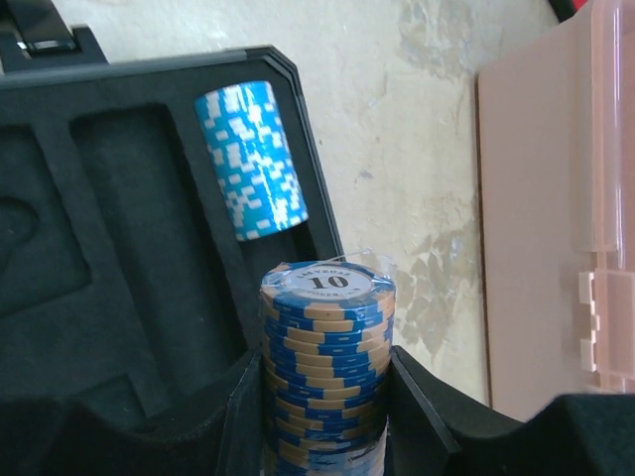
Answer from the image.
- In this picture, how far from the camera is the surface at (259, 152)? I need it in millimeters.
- About 197 millimetres.
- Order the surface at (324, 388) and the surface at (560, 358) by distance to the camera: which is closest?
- The surface at (324, 388).
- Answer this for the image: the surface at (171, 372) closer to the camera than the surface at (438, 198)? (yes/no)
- Yes.
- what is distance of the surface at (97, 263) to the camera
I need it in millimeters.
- About 180 millimetres.
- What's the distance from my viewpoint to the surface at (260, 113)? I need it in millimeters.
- About 197 millimetres.
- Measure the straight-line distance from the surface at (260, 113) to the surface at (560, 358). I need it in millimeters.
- About 273 millimetres.
